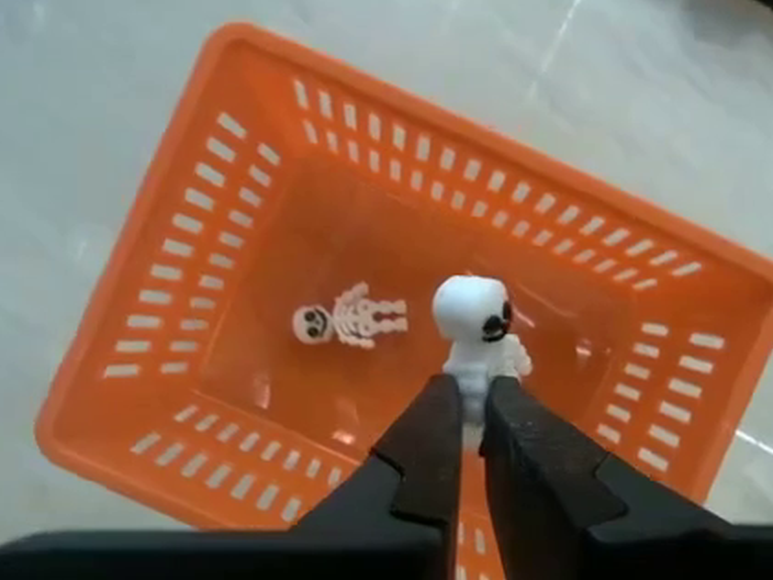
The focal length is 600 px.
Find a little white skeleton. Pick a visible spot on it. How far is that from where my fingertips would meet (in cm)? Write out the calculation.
Where the fingertips would meet: at (485, 411), depth ≈ 10.9 cm
Little white skeleton: at (362, 318), depth ≈ 18.4 cm
Forward = object depth − fingertip depth = 18.4 − 10.9 = 7.5 cm
Right of the fingertips ≈ -3.0 cm
Down from the fingertips ≈ -1.6 cm
Distance = √(forward² + right² + down²) = √(7.5² + (-3.0)² + (-1.6)²) = 8.2 cm
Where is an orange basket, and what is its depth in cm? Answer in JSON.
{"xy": [325, 186], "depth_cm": 19.3}
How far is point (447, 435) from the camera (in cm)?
8.1
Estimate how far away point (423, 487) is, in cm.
6.7
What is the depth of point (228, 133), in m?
0.155
